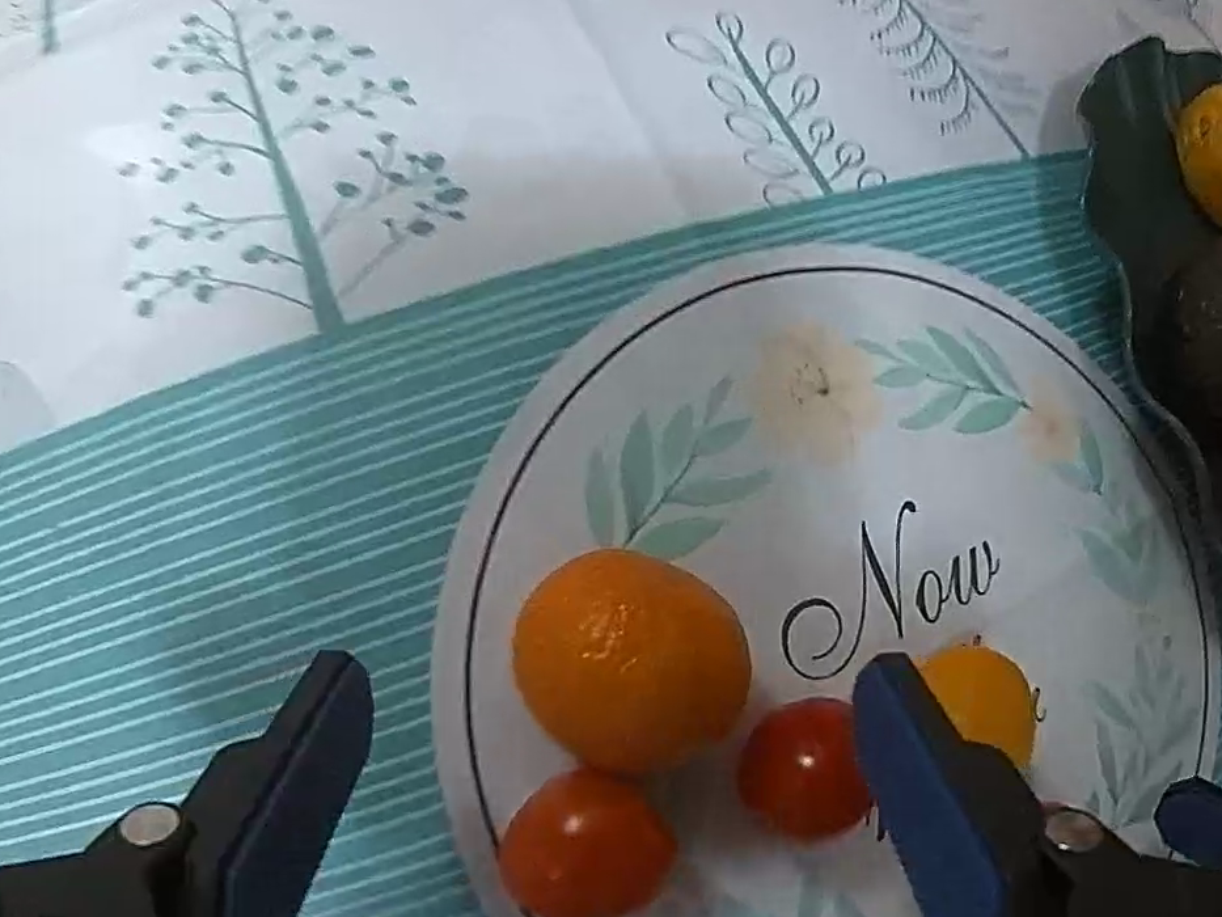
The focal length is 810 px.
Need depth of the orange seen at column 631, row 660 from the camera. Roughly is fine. 12 cm
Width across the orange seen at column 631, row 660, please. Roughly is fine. 4 cm
